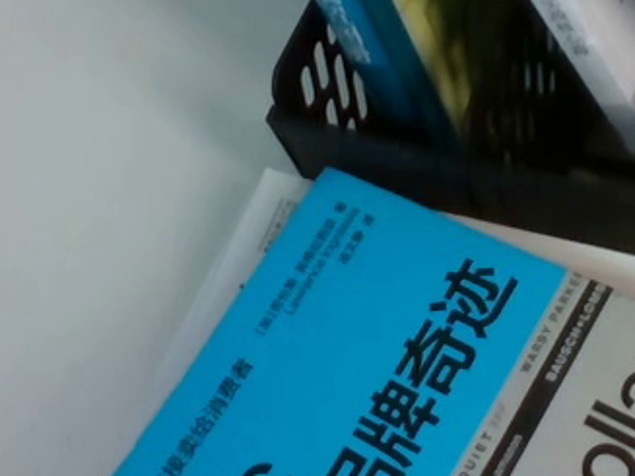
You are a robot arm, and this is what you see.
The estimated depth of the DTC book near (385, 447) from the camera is 0.408 m.
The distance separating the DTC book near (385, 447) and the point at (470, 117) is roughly 0.130 m.
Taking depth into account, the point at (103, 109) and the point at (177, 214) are 0.089 m apart.
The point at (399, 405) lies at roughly 0.414 m from the camera.
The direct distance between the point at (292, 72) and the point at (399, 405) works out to 0.142 m.
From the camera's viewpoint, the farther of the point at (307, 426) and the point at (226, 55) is the point at (226, 55).
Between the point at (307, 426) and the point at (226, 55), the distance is 0.264 m.
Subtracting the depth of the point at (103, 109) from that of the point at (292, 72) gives -0.159 m.
